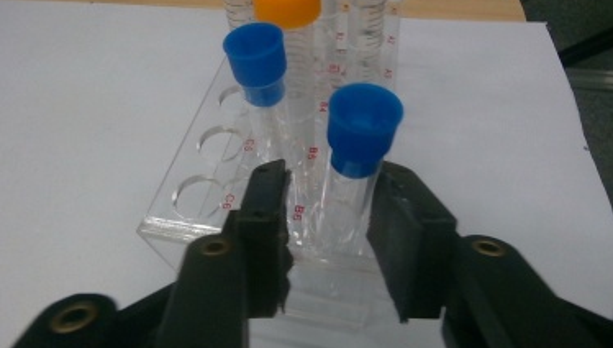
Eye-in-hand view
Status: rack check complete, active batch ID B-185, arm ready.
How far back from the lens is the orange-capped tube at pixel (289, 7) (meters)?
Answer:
0.101m
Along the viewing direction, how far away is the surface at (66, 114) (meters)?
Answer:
0.248m
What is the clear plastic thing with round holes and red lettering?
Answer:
A test tube rack
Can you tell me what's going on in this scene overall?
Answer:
A clear rack holding several transparent tubes stands on a white surface, with blue and orange caps visible on some of them. Two black gripper fingers reach in from the bottom of the view, on either side of the nearest tube.
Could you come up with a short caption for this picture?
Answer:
A black gripper reaches toward a capped test tube in a clear rack.
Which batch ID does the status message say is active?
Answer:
The active batch ID is B-185.
